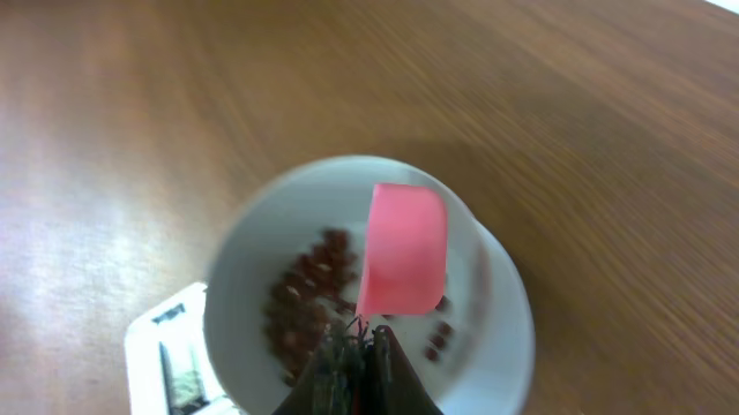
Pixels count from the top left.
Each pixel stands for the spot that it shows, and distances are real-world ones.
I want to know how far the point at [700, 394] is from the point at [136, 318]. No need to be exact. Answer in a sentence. The distance separating the point at [700, 394] and the point at [136, 318] is roughly 33 cm.
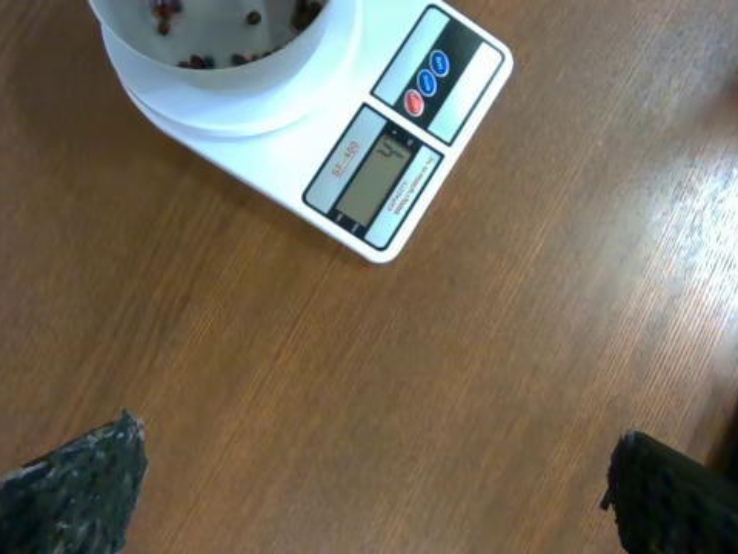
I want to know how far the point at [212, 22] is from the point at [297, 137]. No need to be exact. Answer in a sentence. The distance separating the point at [212, 22] and the point at [297, 137] is roughly 7 cm.
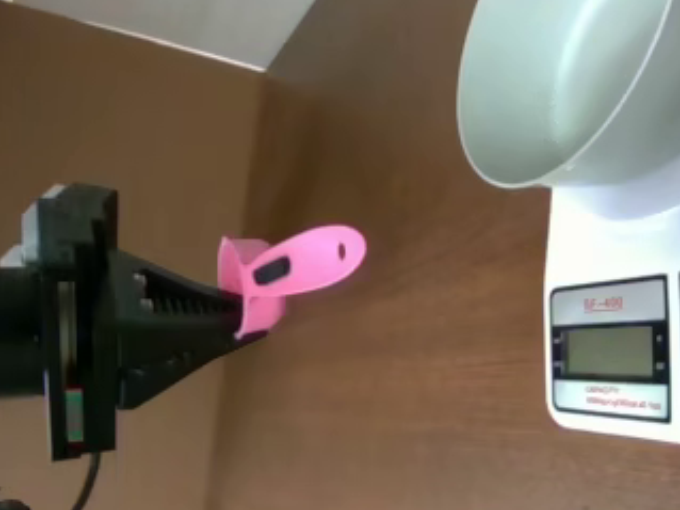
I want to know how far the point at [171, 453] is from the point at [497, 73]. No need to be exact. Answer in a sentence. The distance separating the point at [171, 453] and the point at [497, 73] is roughly 79 cm.
